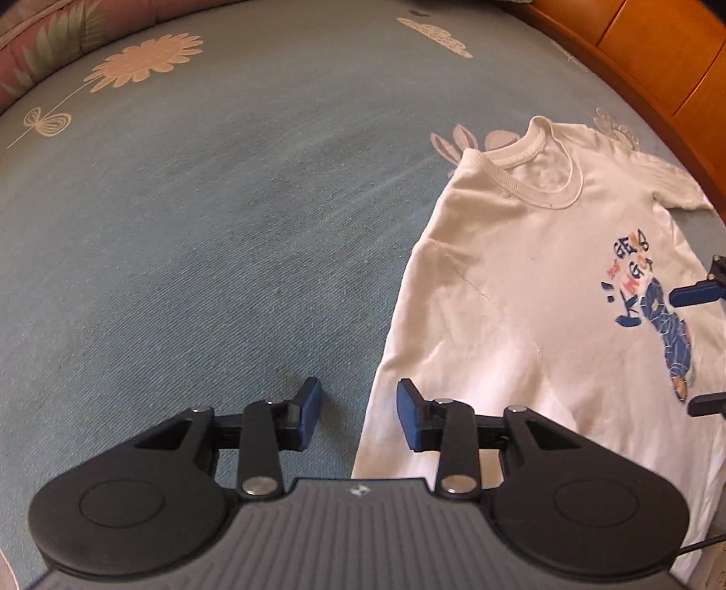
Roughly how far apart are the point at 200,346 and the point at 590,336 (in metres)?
0.258

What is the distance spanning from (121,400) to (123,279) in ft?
0.226

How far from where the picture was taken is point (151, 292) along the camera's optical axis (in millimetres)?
161

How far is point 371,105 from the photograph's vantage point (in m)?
0.259

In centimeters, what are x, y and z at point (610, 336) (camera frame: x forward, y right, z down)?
(21.3, 19.9, 2.4)

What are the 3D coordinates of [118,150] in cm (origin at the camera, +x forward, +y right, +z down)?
(19.3, -18.8, -12.1)

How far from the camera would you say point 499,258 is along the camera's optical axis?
0.716 ft

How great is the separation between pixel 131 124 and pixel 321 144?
17.0 cm

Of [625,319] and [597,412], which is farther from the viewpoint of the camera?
[625,319]

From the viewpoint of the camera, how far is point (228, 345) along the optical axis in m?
0.160

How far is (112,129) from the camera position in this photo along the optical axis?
0.661 ft

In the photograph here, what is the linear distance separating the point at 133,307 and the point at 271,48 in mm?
312

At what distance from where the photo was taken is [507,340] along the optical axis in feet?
0.634

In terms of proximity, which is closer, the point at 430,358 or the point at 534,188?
the point at 430,358

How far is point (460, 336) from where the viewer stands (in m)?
0.188

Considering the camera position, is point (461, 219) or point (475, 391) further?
point (461, 219)

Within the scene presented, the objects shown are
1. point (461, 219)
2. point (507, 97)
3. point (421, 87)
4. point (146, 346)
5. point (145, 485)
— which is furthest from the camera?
point (507, 97)

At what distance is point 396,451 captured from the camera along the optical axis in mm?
155

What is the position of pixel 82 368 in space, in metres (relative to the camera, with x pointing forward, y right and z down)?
(0.135, -0.150, 0.033)

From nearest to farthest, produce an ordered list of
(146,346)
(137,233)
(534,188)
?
1. (146,346)
2. (137,233)
3. (534,188)

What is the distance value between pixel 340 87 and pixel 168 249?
0.214 metres

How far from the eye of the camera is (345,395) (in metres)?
0.164

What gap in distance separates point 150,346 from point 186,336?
0.021m
